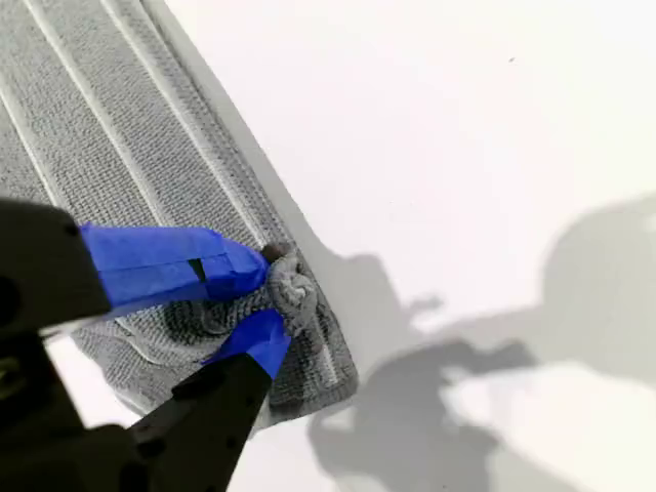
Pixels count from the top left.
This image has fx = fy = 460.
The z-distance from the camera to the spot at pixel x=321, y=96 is 147 millimeters.
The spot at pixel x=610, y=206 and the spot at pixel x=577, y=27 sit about 46 millimeters from each other.
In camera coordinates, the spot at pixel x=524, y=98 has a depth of 123 millimeters.
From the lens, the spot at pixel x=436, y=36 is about 129 millimeters away.
